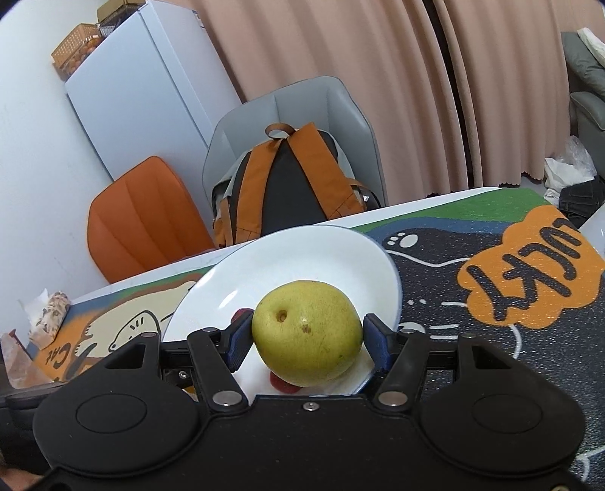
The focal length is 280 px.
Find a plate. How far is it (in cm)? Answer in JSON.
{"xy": [339, 256], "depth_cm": 24.6}
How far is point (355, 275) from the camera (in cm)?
22.7
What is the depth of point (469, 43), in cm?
88.1
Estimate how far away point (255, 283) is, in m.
0.277
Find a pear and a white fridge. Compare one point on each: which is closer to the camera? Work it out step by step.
Pear: pixel (307, 336), depth: about 11.4 cm
White fridge: pixel (154, 91), depth: about 75.8 cm
Depths: 11.4 < 75.8
Closer: pear
